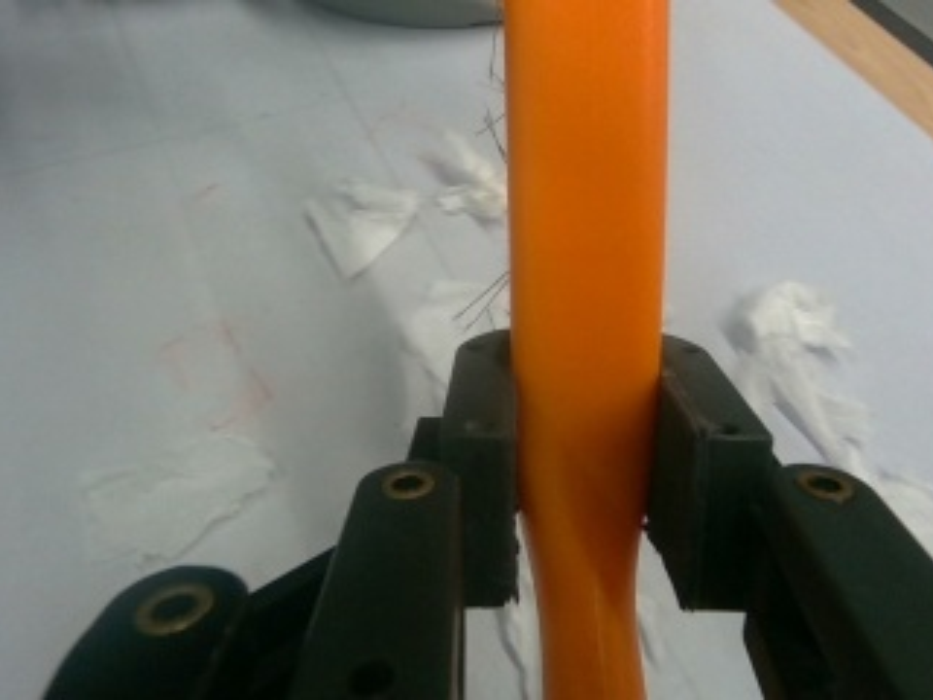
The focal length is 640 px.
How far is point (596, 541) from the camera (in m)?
0.092
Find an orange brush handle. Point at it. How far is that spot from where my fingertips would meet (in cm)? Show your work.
Where the fingertips would meet: at (570, 386), depth: about 11.2 cm
Orange brush handle: at (584, 48), depth: about 7.9 cm
Forward = object depth - fingertip depth = 7.9 - 11.2 = -3.3 cm
Right of the fingertips: about -0.1 cm
Down from the fingertips: about -4.4 cm
Distance = sqrt(forward^2 + right^2 + down^2) = sqrt((-3.3)^2 + (-0.1)^2 + (-4.4)^2) = 5.5 cm
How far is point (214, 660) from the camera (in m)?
0.052
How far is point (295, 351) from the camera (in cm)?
24.6
